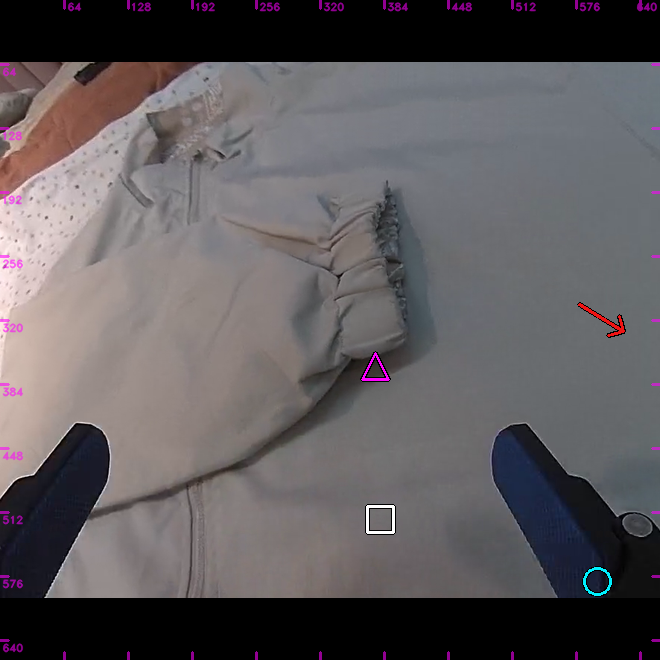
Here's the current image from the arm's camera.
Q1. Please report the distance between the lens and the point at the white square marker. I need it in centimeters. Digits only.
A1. 23.4

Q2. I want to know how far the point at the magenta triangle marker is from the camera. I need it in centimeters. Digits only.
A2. 28.9

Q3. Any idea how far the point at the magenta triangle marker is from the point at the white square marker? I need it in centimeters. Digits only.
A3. 9.5

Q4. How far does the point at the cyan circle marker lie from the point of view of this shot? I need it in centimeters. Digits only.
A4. 6.6

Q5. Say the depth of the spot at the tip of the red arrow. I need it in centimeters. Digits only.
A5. 21.7

